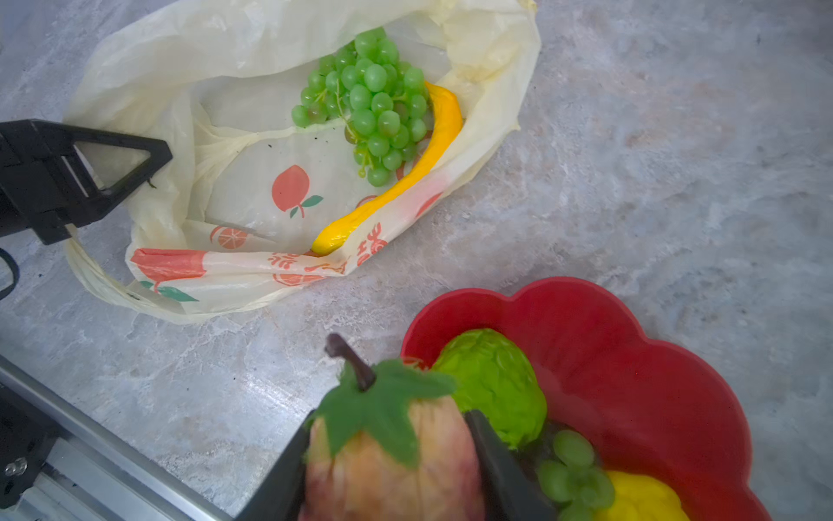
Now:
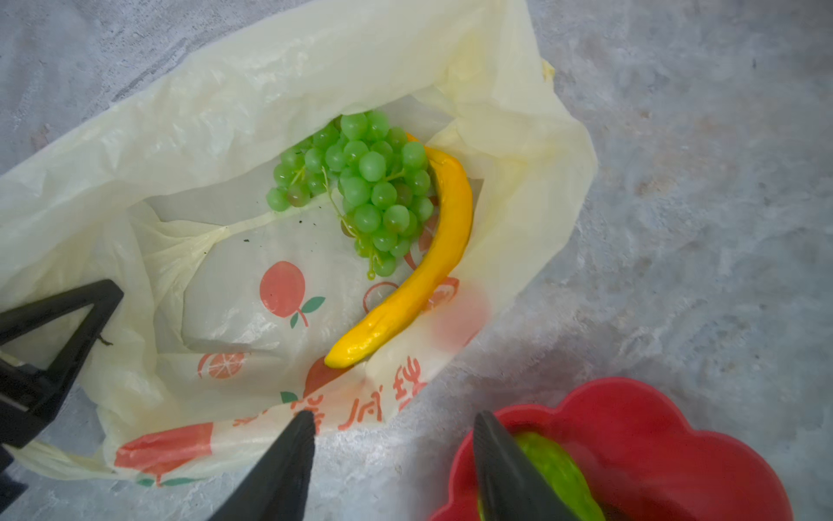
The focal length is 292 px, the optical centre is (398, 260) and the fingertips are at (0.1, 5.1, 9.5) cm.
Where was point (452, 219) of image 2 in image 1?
[440, 138]
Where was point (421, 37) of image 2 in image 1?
out of view
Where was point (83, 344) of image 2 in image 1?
[136, 179]
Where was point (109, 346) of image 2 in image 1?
[153, 188]
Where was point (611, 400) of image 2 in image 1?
[568, 299]
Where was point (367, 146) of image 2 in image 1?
[375, 63]
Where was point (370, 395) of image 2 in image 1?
[340, 265]
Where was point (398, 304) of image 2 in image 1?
[379, 200]
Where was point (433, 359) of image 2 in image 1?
[393, 223]
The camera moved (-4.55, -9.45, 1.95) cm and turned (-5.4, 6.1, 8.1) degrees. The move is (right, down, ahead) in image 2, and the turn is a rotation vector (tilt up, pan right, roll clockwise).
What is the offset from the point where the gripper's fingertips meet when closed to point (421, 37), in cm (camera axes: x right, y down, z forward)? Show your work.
In image 1: out of view, so can't triangulate
Depth ~ 14.3 cm
Right of the camera ~ 1.2 cm
Down from the camera ~ -10.2 cm
From the fingertips = (right, down, depth) - fingertips = (1.2, -10.2, 14.3) - (0.1, 5.1, 9.5) = (1.1, -15.3, 4.8) cm
Between the fingers? no
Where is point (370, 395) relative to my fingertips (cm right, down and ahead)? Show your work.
In image 1: (340, 265)
Lens distortion: small
Without the rotation = (340, 265) rotated by (5.4, -6.1, -8.1) degrees = (306, 248)
Parallax in y = 248 - 395 = -147 px
Pixels from centre = 248 - 260 = -12 px
Depth = (focal length * move down - pixels from centre * move ahead) / parallax = (292 * (-9.45) - (-12) * 1.95) / (-147) = (-2759.4 - (-23.4)) / (-147) = -2736 / (-147) = 18.6 cm
Right of the camera ~ -1.8 cm
Down from the camera ~ 8.0 cm
From the fingertips = (right, down, depth) - fingertips = (-1.8, 8.0, 18.6) - (0.1, 5.1, 9.5) = (-1.9, 2.9, 9.1) cm
Between the fingers? no
